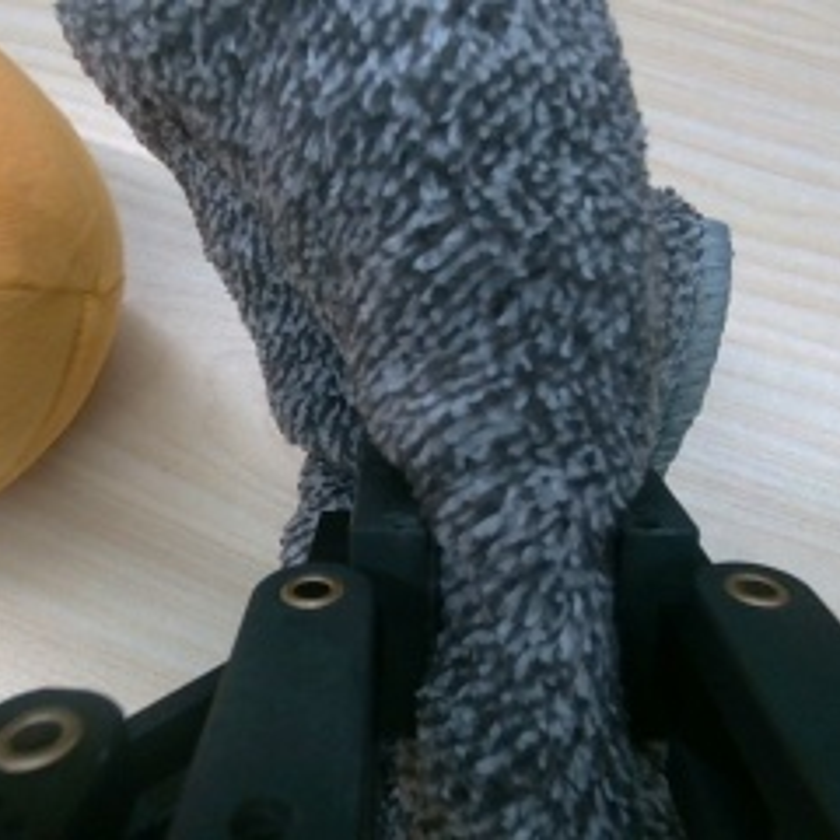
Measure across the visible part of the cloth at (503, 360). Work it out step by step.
Physical size ~ 6.0 cm
Edge pixels: (298, 445), (725, 269)
Size in the image = sqrt((725 - 298)**2 + (445 - 269)**2) = 462 px
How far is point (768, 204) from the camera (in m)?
0.208
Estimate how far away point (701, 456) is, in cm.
18.0
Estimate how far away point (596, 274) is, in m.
0.073
